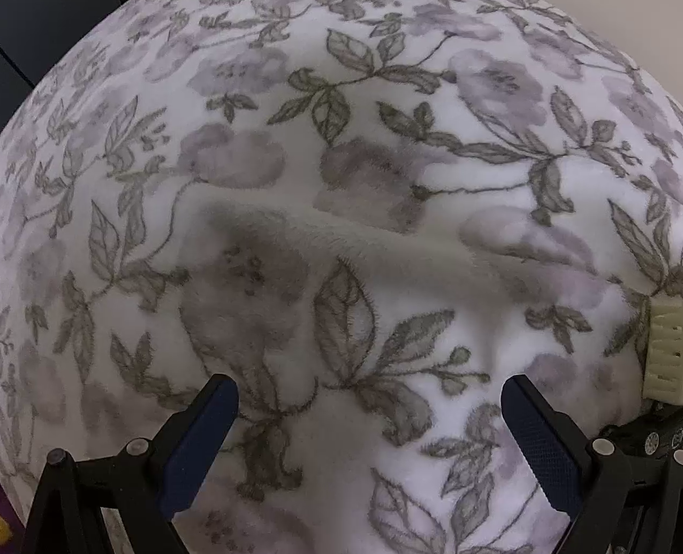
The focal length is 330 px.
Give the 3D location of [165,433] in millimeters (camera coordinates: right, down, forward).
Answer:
(-48, 41, 72)

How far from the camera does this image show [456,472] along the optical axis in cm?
11.3

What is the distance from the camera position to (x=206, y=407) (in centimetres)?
8.6

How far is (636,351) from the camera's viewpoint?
0.115 m

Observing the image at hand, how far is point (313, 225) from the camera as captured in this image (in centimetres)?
13.6

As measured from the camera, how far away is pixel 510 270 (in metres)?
0.127

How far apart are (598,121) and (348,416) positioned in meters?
0.234

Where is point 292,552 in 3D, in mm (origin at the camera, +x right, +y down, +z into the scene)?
(-25, 123, 108)

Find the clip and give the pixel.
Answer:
[677,354]

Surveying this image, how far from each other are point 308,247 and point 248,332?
4.4 centimetres

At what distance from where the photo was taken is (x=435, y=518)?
4.24 inches

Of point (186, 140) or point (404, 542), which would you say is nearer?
point (404, 542)

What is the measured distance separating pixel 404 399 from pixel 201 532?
120 millimetres

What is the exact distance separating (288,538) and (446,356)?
0.355 feet

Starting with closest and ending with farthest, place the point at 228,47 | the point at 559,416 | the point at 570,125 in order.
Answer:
1. the point at 559,416
2. the point at 570,125
3. the point at 228,47

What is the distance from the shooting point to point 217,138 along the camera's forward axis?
0.165 metres

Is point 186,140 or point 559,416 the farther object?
point 186,140

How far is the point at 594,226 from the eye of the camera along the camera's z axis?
133mm
